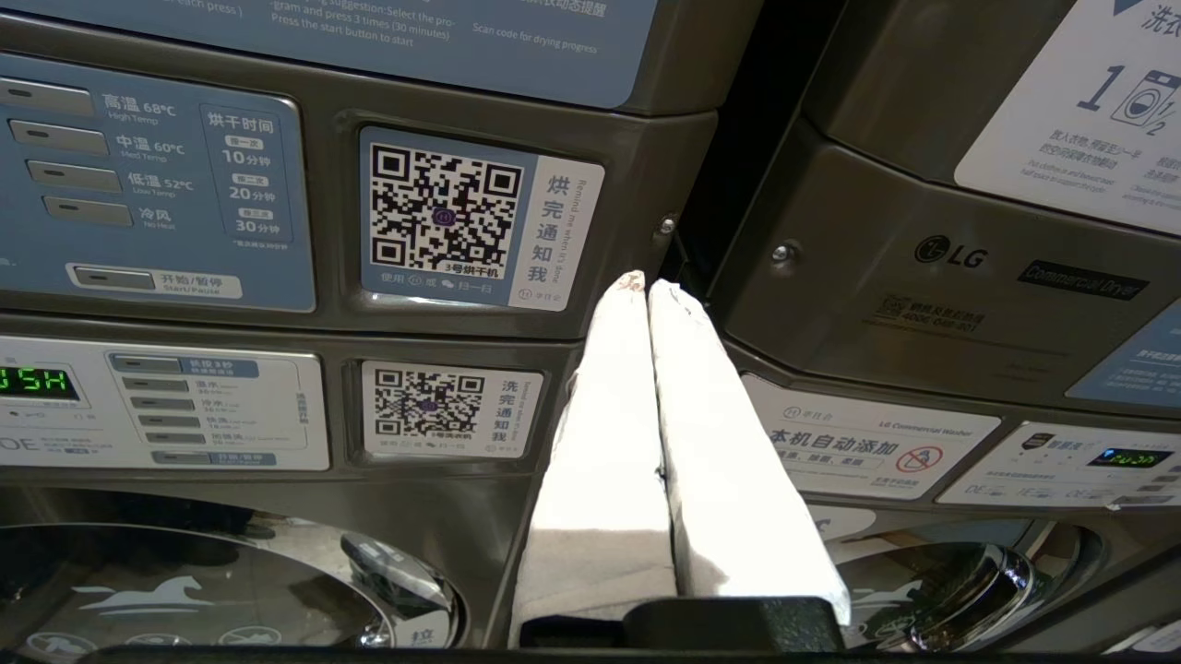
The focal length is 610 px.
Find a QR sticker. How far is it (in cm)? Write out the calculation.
Pixel: (445, 196)
Edge pixels: (370, 203), (514, 222)
Size in pixels = sqrt((514 - 370)^2 + (222 - 203)^2) = 145 px
Physical size: about 6.1 cm
Depth = focal length * physical size / size in pixels = 610 * 6.1 / 145 = 25.7 cm
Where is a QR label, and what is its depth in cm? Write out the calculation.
Pixel: (453, 411)
Edge pixels: (365, 407), (531, 419)
Size in pixels = sqrt((531 - 365)^2 + (419 - 407)^2) = 166 px
Physical size: about 9.7 cm
Depth = focal length * physical size / size in pixels = 610 * 9.7 / 166 = 35.6 cm
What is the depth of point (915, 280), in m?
0.316
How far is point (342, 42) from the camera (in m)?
0.207
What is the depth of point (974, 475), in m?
0.463
